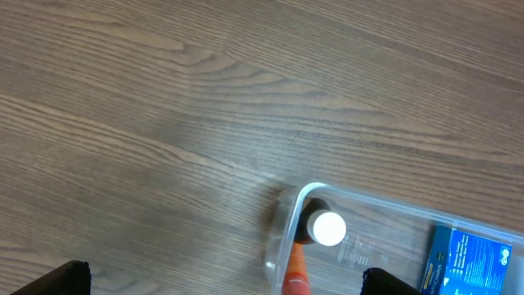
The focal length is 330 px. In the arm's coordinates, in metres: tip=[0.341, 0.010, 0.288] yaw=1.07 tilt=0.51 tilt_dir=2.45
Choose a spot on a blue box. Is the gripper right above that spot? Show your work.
Blue box: pixel (467, 265)
Where the gripper would land: (198, 203)
Error right in the picture ≈ 0.314 m
Error up in the picture ≈ -0.069 m
Picture right, in the arm's axes = (cos(yaw), sin(yaw)) = (cos(1.07), sin(1.07)) = (0.480, 0.877)
Picture up, in the arm's axes = (-sin(yaw), cos(yaw)) = (-0.877, 0.480)
Move = error right × picture right + error up × picture up = 0.314 × (0.480, 0.877) + (-0.069) × (-0.877, 0.480) = (0.211, 0.242) m
New position = tip + move = (0.341, 0.010) + (0.211, 0.242) = (0.552, 0.252) m
Distance to move = √(0.211² + 0.242²) = 0.321 m
Lined up (within 0.02 m)? 0.321 ≥ 0.02, so no
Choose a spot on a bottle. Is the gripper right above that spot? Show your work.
Bottle: pixel (320, 224)
Where the gripper would land: (198, 203)
Error right in the picture ≈ 0.103 m
Error up in the picture ≈ -0.010 m
Picture right, in the arm's axes = (cos(yaw), sin(yaw)) = (cos(1.07), sin(1.07)) = (0.480, 0.877)
Picture up, in the arm's axes = (-sin(yaw), cos(yaw)) = (-0.877, 0.480)
Move = error right × picture right + error up × picture up = 0.103 × (0.480, 0.877) + (-0.010) × (-0.877, 0.480) = (0.058, 0.086) m
New position = tip + move = (0.341, 0.010) + (0.058, 0.086) = (0.399, 0.096) m
Distance to move = √(0.058² + 0.086²) = 0.104 m
Lined up (within 0.02 m)? 0.104 ≥ 0.02, so no
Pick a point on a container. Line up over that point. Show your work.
Container: pixel (387, 240)
Where the gripper would land: (198, 203)
Error right in the picture ≈ 0.238 m
Error up in the picture ≈ -0.046 m
Picture right, in the arm's axes = (cos(yaw), sin(yaw)) = (cos(1.07), sin(1.07)) = (0.480, 0.877)
Picture up, in the arm's axes = (-sin(yaw), cos(yaw)) = (-0.877, 0.480)
Move = error right × picture right + error up × picture up = 0.238 × (0.480, 0.877) + (-0.046) × (-0.877, 0.480) = (0.155, 0.187) m
New position = tip + move = (0.341, 0.010) + (0.155, 0.187) = (0.496, 0.197) m
Distance to move = √(0.155² + 0.187²) = 0.243 m
Already lined up (within 0.02 m)? 0.243 ≥ 0.02, so no
